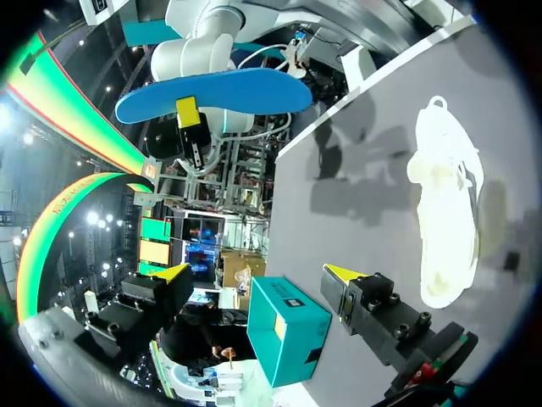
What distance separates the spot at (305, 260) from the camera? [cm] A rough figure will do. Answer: It's roughly 60 cm from the lens.
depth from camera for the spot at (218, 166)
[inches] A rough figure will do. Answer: About 92 in.
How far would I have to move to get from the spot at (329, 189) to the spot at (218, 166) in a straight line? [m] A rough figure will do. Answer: Around 2.05 m, point to point.
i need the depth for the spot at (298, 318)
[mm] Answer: Approximately 383 mm.
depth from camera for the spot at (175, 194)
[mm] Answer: The camera is 2137 mm from the spot at (175, 194).
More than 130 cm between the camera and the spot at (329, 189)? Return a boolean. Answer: false
